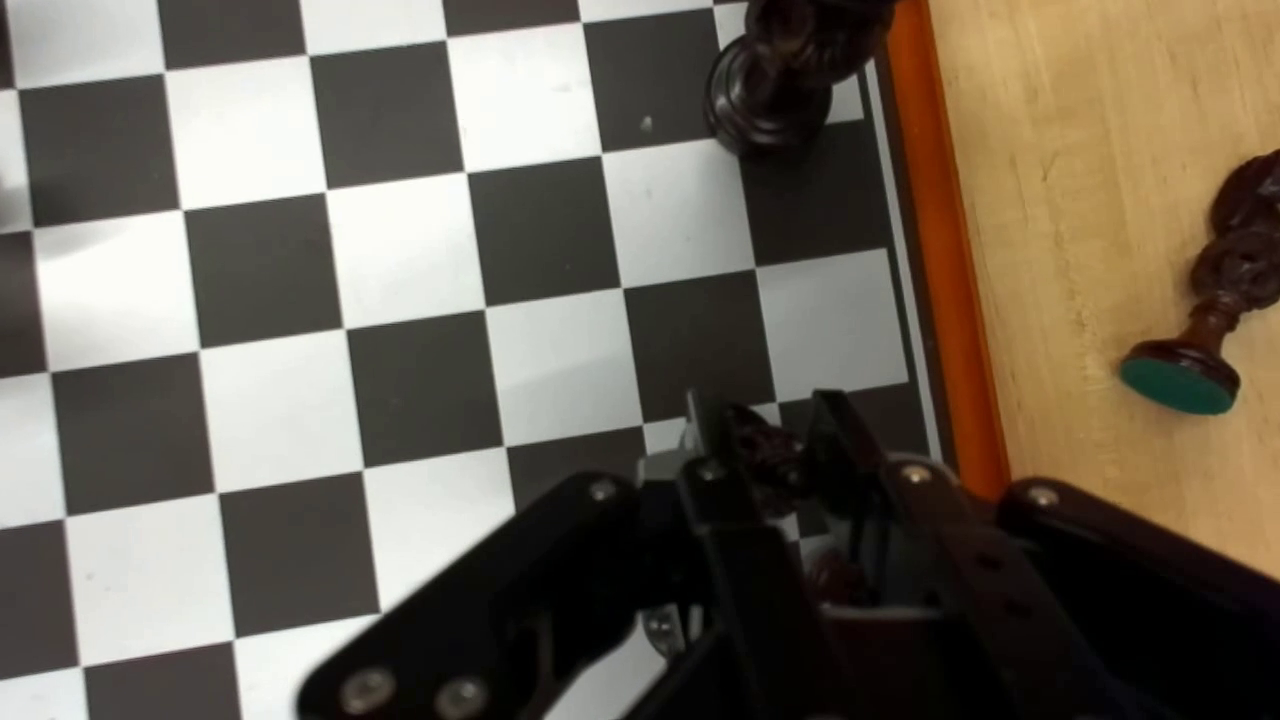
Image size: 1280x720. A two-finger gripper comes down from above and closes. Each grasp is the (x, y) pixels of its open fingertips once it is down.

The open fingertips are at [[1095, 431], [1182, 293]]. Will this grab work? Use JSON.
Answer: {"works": true}

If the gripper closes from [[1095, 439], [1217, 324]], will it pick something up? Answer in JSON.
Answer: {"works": true}

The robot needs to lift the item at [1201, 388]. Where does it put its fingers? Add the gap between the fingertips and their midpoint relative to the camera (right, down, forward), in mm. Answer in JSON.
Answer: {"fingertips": [[1125, 416], [1185, 332]], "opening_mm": 34, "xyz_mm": [166, 4, 236]}

